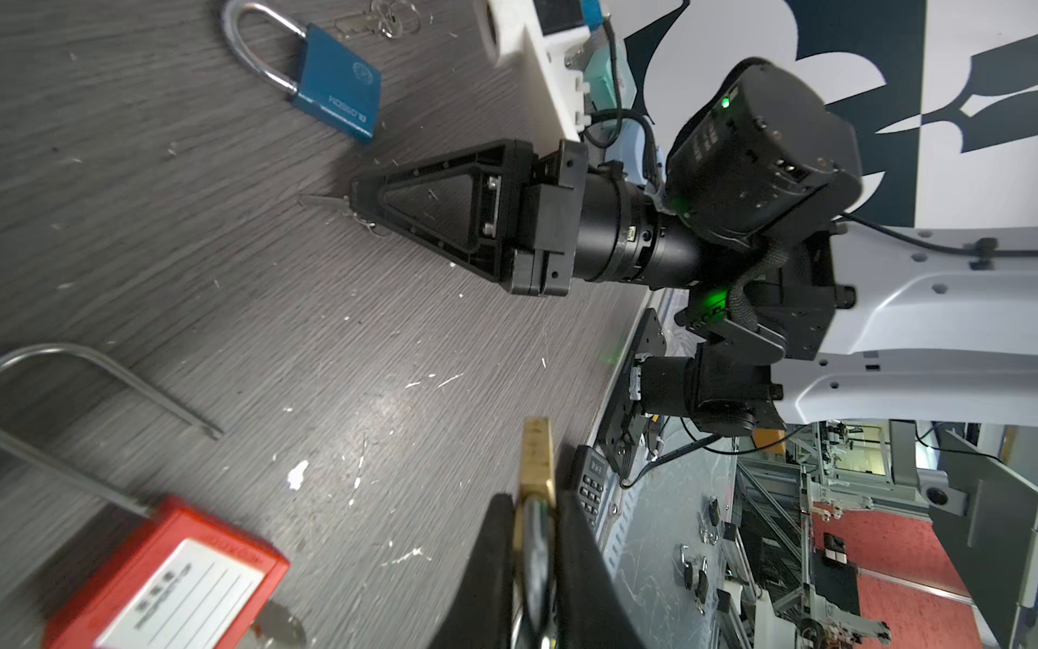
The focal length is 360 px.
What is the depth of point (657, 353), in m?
0.48
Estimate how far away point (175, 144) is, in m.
0.14
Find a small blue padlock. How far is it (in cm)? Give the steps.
Location: (337, 91)
Edge pixels: (284, 90), (327, 32)
Size in the image = sqrt((327 - 284)^2 + (90 - 32)^2) = 72 px
Actual size ≈ 3.4 cm
Distance from the camera = focal length * actual size / size in the image = 360 * 3.4 / 72 = 17.0 cm
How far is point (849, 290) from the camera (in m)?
0.20
